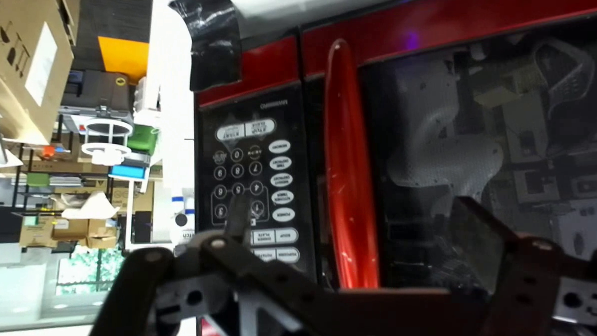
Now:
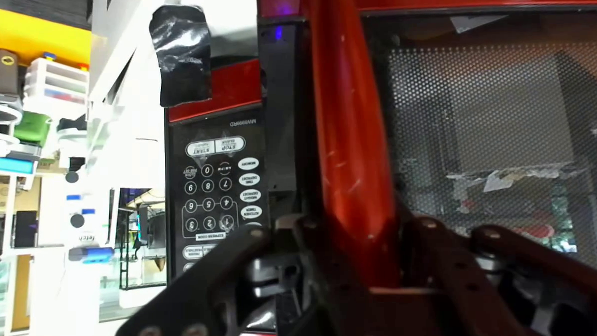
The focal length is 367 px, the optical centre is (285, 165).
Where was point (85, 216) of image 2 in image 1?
[187, 215]
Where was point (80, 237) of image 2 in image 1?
[184, 235]
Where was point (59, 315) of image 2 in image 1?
hidden
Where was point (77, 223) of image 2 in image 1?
[180, 222]
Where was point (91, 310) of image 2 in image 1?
hidden
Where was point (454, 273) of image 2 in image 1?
on the gripper
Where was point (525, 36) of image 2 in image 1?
out of view
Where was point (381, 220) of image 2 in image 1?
moved
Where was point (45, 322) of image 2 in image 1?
hidden
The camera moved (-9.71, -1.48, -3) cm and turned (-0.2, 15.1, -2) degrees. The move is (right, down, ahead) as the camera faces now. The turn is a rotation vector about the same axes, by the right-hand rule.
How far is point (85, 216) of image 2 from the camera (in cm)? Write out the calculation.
In image 1: (187, 215)
Lens distortion: small
With the camera's turn undone = (187, 215) rotated by (0.2, -15.1, 2) degrees = (71, 214)
Disparity in x = 71 - 85 = -14 px
Pixels from centre = 71 - 285 = -214 px
Depth = (focal length * move right - pixels from centre * move ahead) / disparity = (367 * (-9.71) - (-214) * (-3)) / (-14) = (-3563.57 - 642) / (-14) = -4205.57 / (-14) = 300.4 cm
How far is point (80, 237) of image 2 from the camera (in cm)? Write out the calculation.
In image 1: (184, 235)
Lens distortion: small
With the camera's turn undone = (184, 235) rotated by (0.2, -15.1, 2) degrees = (66, 236)
Disparity in x = 66 - 80 = -14 px
Pixels from centre = 66 - 285 = -219 px
Depth = (focal length * move right - pixels from centre * move ahead) / disparity = (367 * (-9.71) - (-219) * (-3)) / (-14) = (-3563.57 - 657) / (-14) = -4220.57 / (-14) = 301.5 cm
